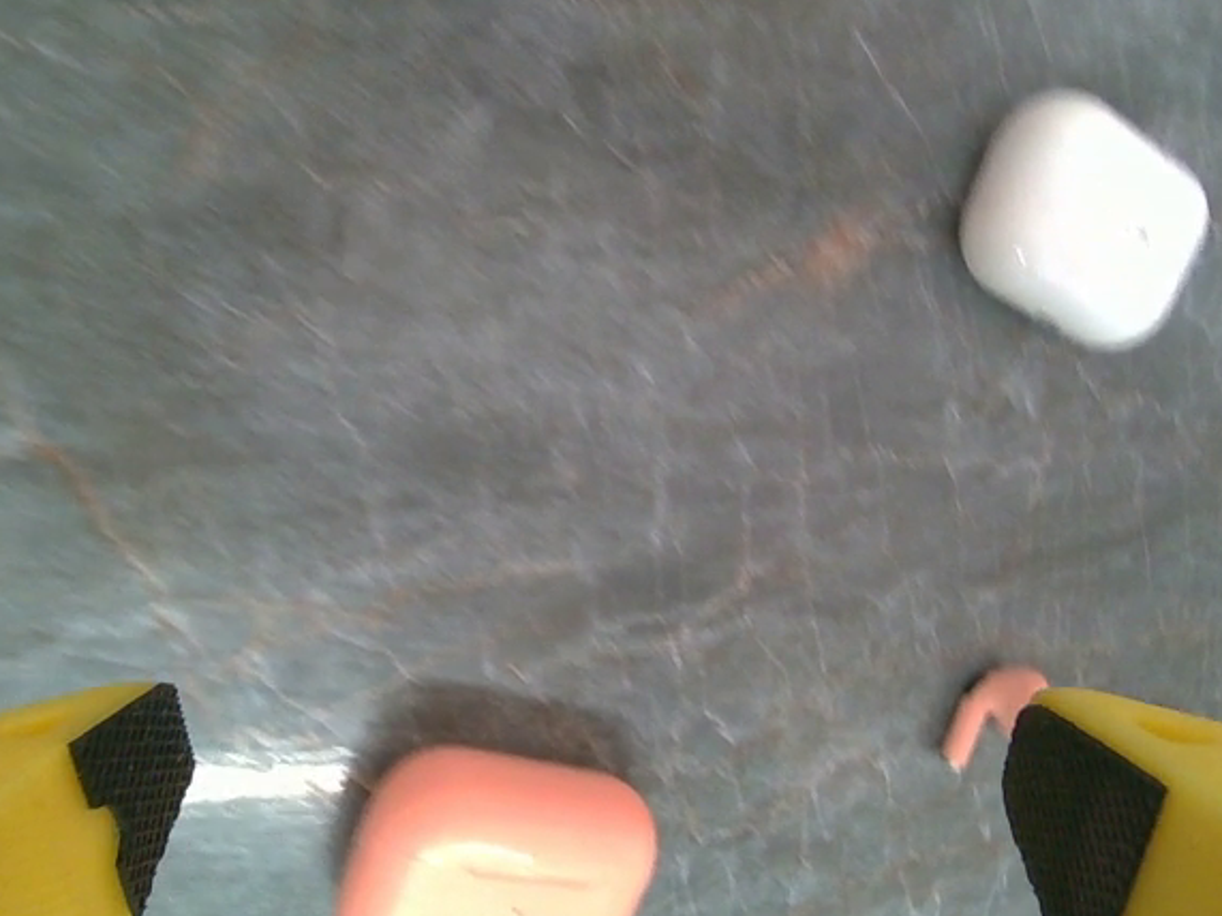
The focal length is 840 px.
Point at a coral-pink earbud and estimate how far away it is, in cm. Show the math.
Location: (989, 709)
Edge pixels: (944, 757), (1034, 668)
Size in the image = sqrt((1034 - 944)^2 + (757 - 668)^2) = 127 px
True size: about 3.2 cm
Depth = focal length * true size / size in the image = 840 * 3.2 / 127 = 21.2 cm
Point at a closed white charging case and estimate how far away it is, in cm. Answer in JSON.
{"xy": [1083, 217], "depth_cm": 17.7}
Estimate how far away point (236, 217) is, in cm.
13.7
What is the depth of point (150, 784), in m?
0.087
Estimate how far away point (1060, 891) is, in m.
0.081
